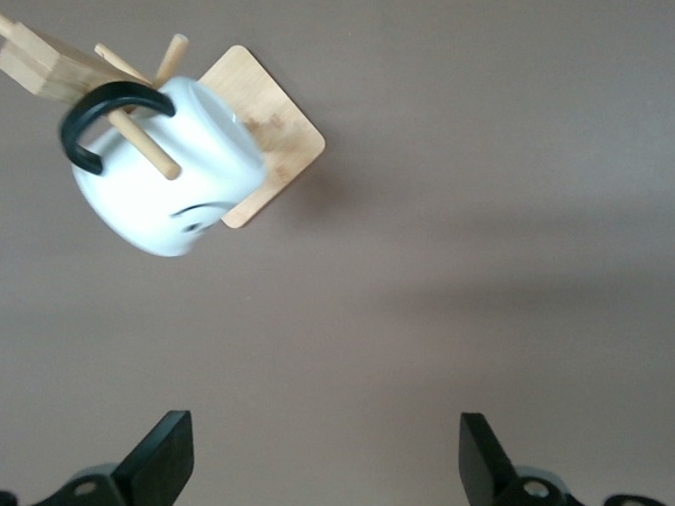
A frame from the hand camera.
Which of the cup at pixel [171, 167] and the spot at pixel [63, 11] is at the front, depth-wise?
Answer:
cup at pixel [171, 167]
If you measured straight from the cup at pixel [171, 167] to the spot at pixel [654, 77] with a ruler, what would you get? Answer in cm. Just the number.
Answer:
55.2
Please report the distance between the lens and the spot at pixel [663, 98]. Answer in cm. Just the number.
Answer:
51.1
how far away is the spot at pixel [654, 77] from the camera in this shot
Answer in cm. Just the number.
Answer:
51.0
